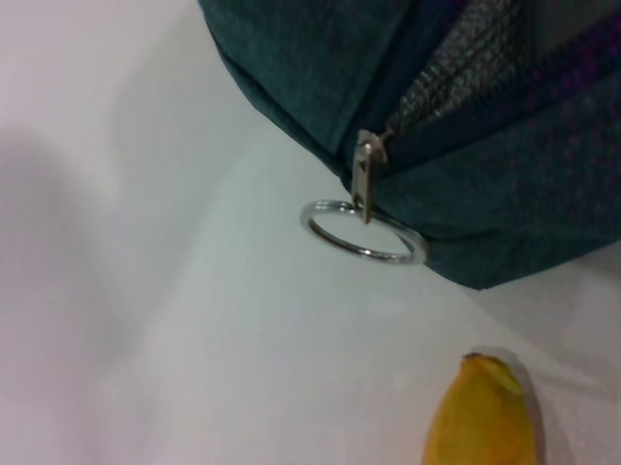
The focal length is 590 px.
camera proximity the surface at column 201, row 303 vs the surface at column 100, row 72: the surface at column 201, row 303
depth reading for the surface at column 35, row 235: 28.0 cm
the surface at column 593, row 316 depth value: 21.5 cm
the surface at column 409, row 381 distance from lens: 22.3 cm
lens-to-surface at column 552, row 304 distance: 21.9 cm
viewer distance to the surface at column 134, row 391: 24.7 cm
